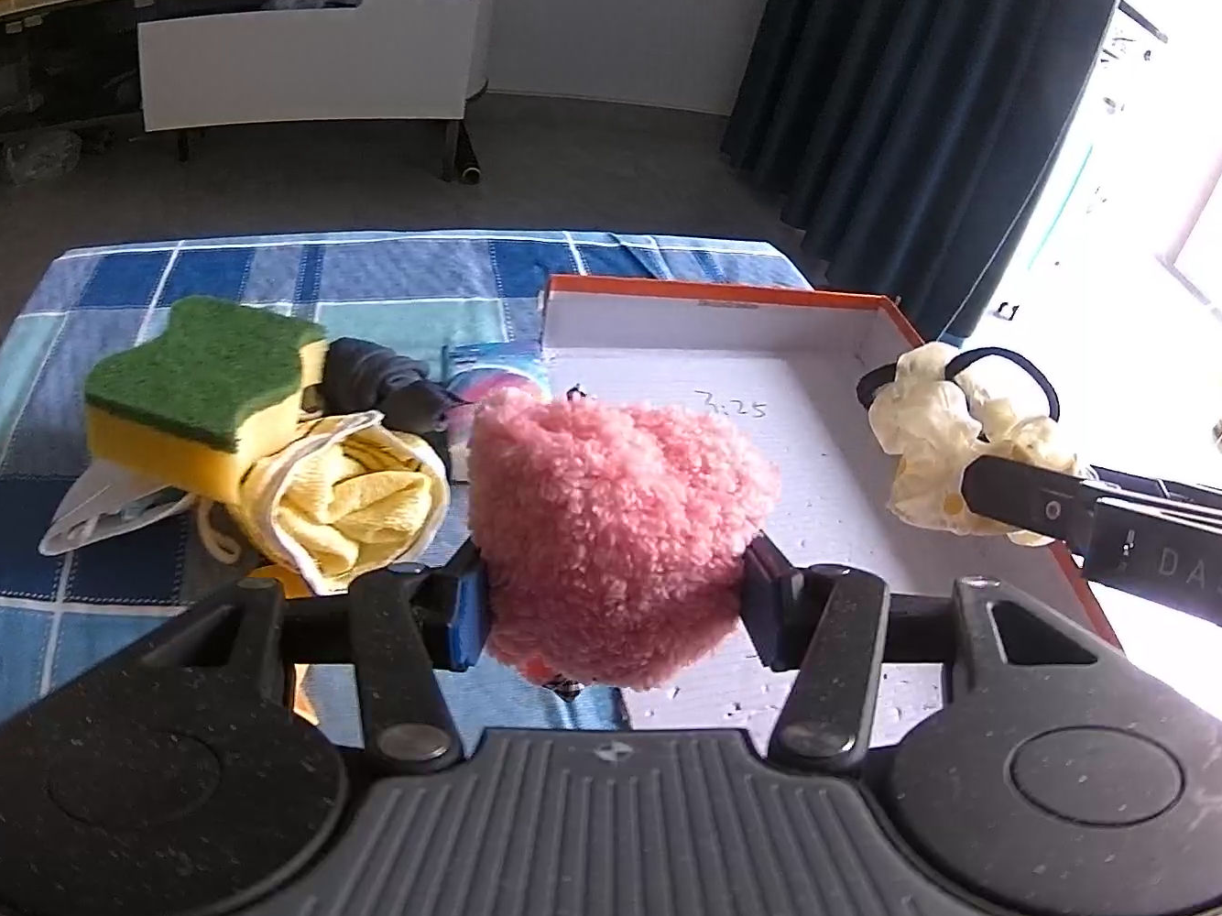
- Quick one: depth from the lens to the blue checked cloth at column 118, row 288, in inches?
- It's 13.8 in away.
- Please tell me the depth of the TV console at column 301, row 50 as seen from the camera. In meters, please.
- The camera is 0.936 m from the TV console at column 301, row 50.
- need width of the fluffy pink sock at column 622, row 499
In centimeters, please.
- About 4.9 cm across.
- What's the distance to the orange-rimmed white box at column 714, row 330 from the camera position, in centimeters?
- Around 40.0 cm.
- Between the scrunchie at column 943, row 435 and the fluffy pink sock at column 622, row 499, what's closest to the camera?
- The fluffy pink sock, it seems.
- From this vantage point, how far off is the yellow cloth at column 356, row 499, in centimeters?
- Its depth is about 24.0 cm.
